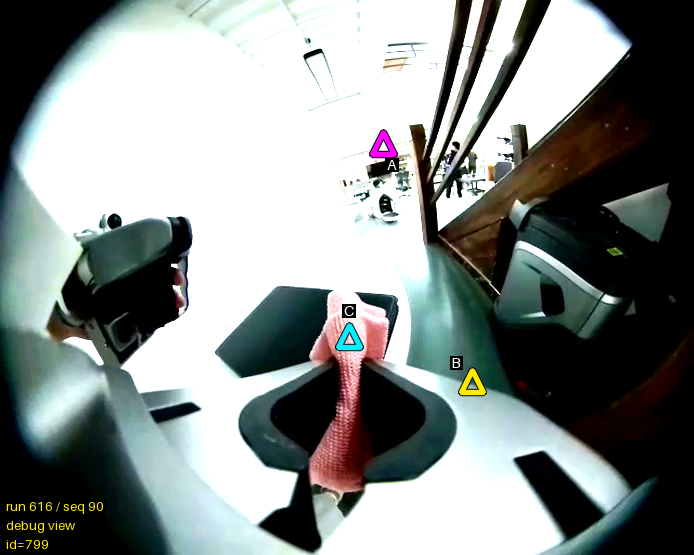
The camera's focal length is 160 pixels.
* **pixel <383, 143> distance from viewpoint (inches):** 188.4
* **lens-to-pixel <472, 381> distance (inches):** 24.4
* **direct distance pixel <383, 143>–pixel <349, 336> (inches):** 270.4
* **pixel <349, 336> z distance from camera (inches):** 3.9
